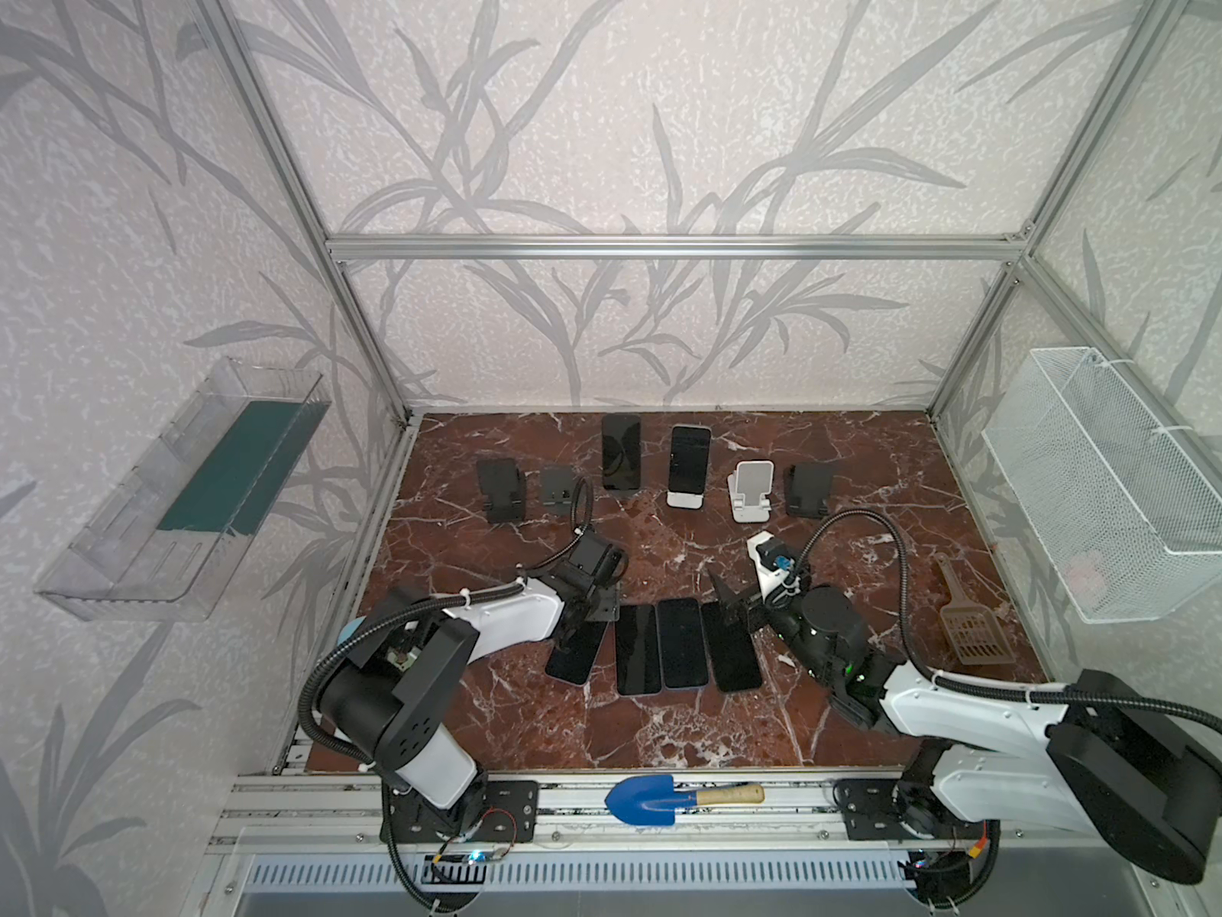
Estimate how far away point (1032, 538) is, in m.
0.811
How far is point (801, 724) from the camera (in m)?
0.835
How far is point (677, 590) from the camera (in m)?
0.975
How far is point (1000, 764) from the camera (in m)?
0.580
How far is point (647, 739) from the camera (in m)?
0.820
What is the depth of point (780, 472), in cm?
115.3
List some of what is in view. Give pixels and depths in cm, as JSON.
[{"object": "black folding stand", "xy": [808, 484], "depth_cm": 103.7}, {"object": "blue-edged phone", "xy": [680, 618], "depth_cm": 92.6}, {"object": "brown slotted tray", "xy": [976, 634], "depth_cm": 92.0}, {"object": "blue trowel wooden handle", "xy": [651, 800], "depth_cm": 77.0}, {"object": "white stand", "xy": [751, 486], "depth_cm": 103.7}, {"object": "aluminium front rail", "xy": [799, 811], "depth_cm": 77.1}]
